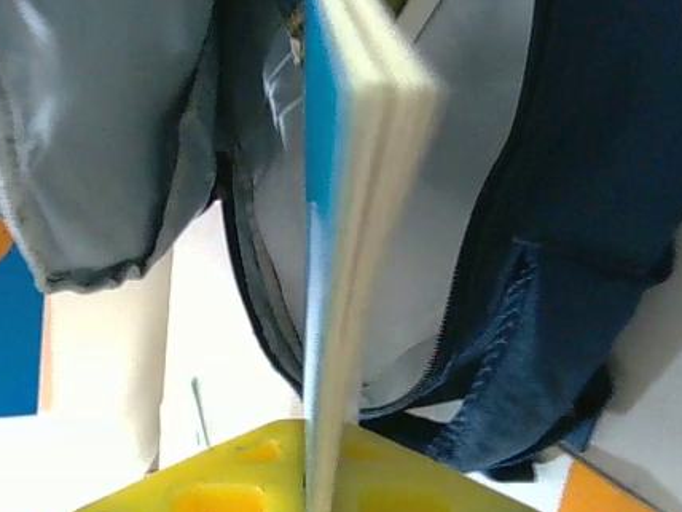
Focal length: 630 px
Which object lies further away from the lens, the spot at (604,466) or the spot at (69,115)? spot at (604,466)
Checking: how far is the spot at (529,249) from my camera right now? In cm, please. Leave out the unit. 17.3
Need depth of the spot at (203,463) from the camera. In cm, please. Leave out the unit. 7.7
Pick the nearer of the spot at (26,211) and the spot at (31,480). spot at (26,211)
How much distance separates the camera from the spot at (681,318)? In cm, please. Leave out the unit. 21.0
